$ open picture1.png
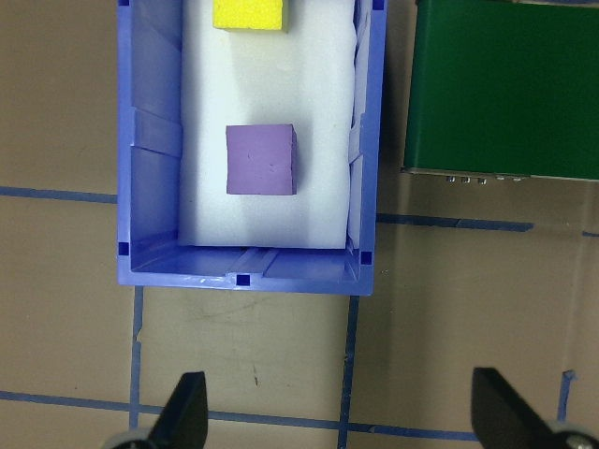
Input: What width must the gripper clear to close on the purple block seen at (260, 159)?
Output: 5.9 cm.
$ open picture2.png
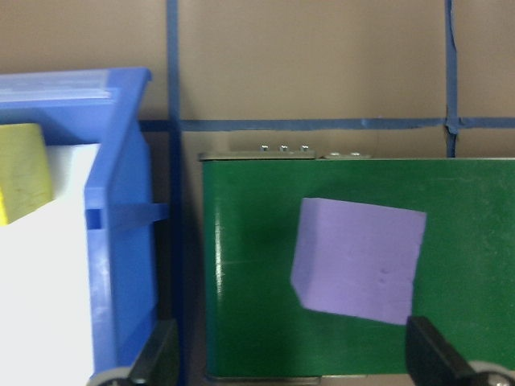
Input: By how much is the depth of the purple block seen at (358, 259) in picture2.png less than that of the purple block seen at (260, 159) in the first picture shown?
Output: 12.1 cm.
